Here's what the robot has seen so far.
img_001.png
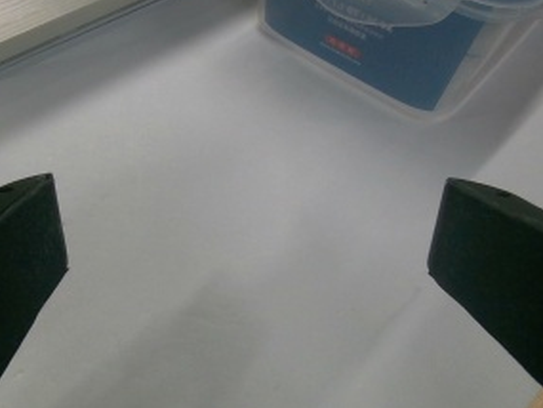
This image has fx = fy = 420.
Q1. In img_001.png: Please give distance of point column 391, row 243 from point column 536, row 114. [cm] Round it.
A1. ~11 centimeters

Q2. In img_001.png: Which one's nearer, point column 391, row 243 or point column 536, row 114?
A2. point column 391, row 243

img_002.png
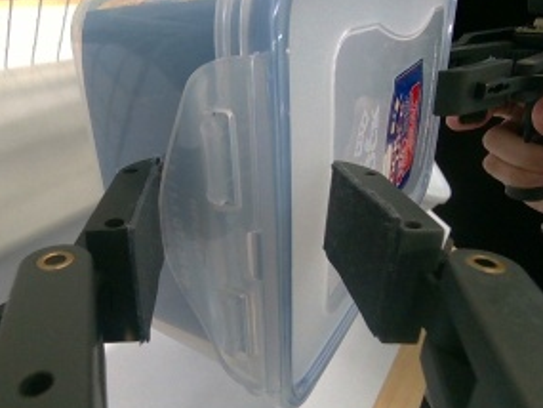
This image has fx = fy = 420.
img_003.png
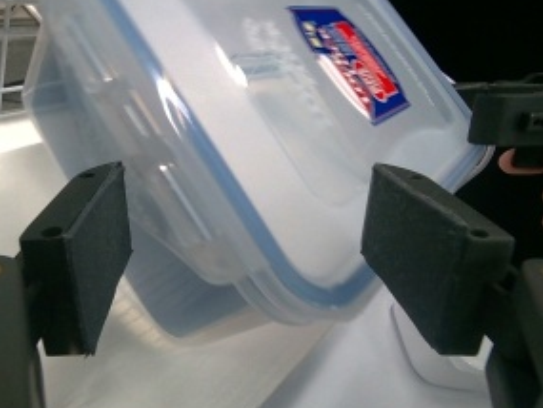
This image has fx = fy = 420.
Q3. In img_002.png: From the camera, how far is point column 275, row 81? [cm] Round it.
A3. ~10 centimeters

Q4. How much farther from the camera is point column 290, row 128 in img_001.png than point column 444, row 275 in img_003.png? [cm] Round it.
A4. 10 centimeters

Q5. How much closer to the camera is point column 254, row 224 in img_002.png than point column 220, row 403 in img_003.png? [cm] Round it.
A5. 21 centimeters

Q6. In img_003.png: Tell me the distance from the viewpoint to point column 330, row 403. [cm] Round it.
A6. ~40 centimeters

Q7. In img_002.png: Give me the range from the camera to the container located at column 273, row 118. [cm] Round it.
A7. ~10 centimeters

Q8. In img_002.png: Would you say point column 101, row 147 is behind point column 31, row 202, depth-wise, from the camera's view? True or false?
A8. false

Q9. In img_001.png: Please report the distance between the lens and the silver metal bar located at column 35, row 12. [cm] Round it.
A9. ~20 centimeters

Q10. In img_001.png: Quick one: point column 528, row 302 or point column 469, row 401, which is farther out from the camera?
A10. point column 469, row 401

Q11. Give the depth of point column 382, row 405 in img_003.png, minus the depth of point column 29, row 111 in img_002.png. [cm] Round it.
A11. 12 centimeters

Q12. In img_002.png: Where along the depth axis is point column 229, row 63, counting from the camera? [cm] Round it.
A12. ~10 centimeters

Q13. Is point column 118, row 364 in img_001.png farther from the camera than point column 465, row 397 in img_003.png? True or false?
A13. false

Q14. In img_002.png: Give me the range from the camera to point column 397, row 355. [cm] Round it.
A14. ~38 centimeters

